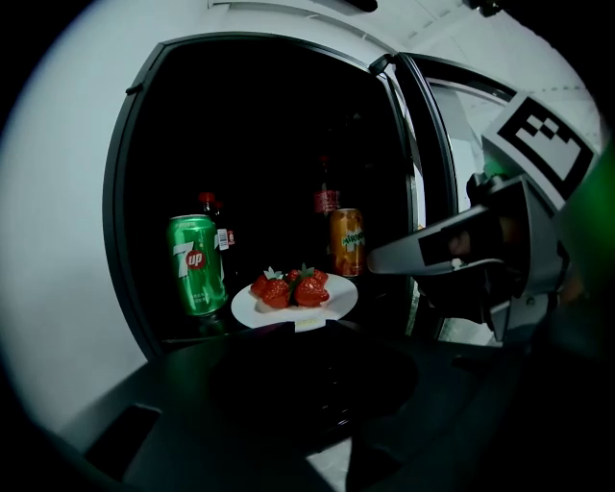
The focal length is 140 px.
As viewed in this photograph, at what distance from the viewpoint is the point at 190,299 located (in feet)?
0.437

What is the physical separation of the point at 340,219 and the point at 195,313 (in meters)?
0.245

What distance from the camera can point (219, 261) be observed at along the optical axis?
168mm

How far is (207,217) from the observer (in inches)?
6.01

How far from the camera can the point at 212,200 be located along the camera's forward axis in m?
0.220

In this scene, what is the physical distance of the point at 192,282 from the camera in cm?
13.4

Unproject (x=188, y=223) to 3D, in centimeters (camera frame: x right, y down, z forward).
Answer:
(-13.2, -2.6, 13.2)

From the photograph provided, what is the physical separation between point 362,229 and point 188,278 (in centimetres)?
25.4

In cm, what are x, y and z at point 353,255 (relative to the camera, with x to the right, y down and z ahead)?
(7.4, 1.4, 23.6)

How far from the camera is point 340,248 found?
0.242m

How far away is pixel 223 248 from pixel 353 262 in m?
0.217

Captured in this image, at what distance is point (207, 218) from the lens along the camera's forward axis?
0.152 metres

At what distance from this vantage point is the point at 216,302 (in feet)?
0.510

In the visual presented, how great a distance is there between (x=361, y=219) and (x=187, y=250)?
0.248m

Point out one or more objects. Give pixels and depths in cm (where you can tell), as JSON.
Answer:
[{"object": "open fridge", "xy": [124, 192]}, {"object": "orange can", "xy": [345, 241], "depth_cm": 23.6}, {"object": "green can", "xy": [196, 264], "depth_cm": 13.6}]
